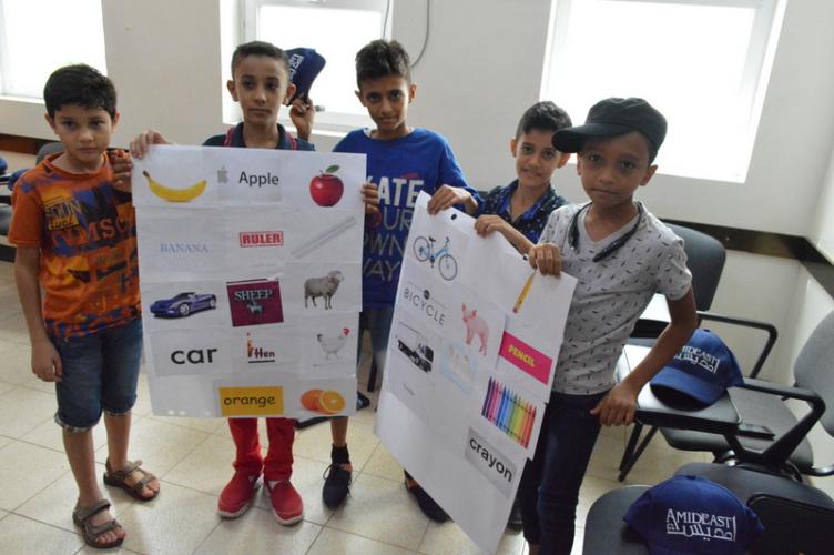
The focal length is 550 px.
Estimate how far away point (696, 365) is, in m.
1.406
